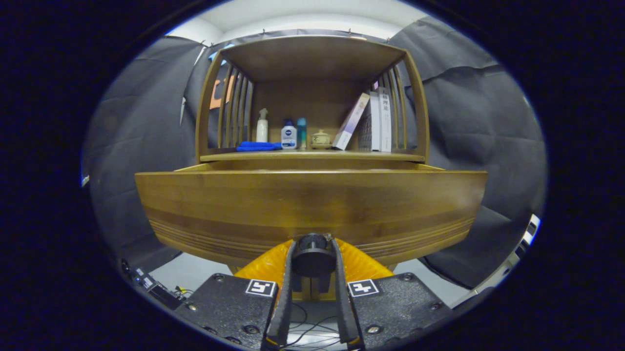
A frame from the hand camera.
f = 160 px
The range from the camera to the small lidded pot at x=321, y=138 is 581 millimeters.
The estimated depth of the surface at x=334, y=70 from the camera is 475 millimeters.
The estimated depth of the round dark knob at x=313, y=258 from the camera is 108 millimeters.
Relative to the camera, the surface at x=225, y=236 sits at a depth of 150 millimeters.
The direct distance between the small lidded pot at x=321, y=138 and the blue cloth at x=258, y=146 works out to 236 millimeters.
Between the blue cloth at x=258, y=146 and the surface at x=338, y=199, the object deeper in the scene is the blue cloth at x=258, y=146.
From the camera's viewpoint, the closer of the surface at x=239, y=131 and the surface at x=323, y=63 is the surface at x=323, y=63.
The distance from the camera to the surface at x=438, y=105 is 589 millimeters.
